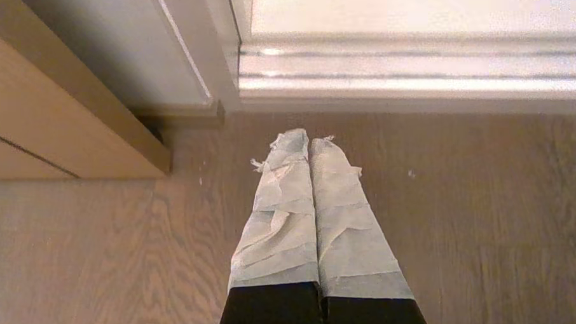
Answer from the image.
camera-to-spot at (418, 125) distance (inches)	28.7
the spot at (77, 214) depth value (inches)	27.6
the spot at (369, 108) range from camera (inches)	28.8
